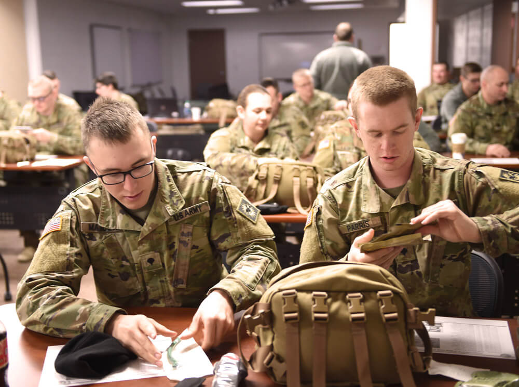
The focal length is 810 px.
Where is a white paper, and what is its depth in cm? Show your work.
Location: (469, 337)
Opposite edges: (414, 334), (511, 342)
Span in the image = √((511 - 414)² + (342 - 334)²) = 97 px
Actual span ≈ 20.9 cm
Distance from the camera = focal length × actual span / span in the image = 810 × 20.9 / 97 = 174.5 cm
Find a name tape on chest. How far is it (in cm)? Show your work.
Location: (360, 225)
Opposite edges: (339, 229), (381, 221)
Span in the image = √((381 - 339)² + (229 - 221)²) = 43 px
Actual span ≈ 10.6 cm
Distance from the camera = focal length × actual span / span in the image = 810 × 10.6 / 43 = 199.7 cm
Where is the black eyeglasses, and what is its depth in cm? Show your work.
Location: (122, 175)
Opposite edges: (98, 177), (152, 168)
Span in the image = √((152 - 98)² + (177 - 168)²) = 55 px
Actual span ≈ 13.2 cm
Distance from the camera = focal length × actual span / span in the image = 810 × 13.2 / 55 = 194.4 cm
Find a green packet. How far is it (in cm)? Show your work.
Location: (395, 238)
Opposite edges: (359, 247), (421, 226)
Span in the image = √((421 - 359)² + (247 - 226)²) = 65 px
Actual span ≈ 14.1 cm
Distance from the camera = focal length × actual span / span in the image = 810 × 14.1 / 65 = 175.7 cm
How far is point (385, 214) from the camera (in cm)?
201.4
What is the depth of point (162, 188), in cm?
204.1
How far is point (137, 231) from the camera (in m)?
2.02
